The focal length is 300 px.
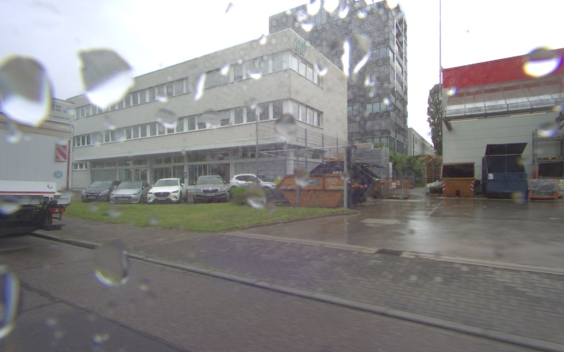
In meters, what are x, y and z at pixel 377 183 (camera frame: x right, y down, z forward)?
(4.88, 0.38, 15.38)

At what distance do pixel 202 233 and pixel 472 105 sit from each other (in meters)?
21.4

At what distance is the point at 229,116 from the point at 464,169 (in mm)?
18617

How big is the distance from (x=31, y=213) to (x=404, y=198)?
17.1m

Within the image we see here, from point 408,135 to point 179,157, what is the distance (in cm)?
6569

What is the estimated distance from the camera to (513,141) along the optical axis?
20158mm

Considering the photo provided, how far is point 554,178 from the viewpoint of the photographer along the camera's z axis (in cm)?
1903

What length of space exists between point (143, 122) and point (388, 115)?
144 ft

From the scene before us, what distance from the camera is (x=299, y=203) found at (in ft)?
42.4

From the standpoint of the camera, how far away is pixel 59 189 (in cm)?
811

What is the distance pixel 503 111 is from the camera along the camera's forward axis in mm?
16410

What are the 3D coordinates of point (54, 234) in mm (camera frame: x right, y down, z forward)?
(-6805, 1683, 8937)

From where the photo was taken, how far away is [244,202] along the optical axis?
1446cm

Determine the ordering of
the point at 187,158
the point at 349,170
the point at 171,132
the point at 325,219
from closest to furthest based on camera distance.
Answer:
the point at 325,219
the point at 349,170
the point at 187,158
the point at 171,132

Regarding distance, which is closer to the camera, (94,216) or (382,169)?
(94,216)

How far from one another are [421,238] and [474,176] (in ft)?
45.8

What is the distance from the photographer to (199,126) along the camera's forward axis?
2885cm

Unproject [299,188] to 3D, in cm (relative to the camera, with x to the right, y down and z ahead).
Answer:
(74, 51, 1301)

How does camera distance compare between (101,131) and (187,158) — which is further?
(101,131)

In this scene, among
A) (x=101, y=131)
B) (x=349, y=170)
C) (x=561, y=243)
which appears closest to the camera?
(x=561, y=243)

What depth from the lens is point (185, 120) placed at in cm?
2980

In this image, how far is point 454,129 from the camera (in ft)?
72.1

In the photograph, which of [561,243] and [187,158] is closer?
[561,243]
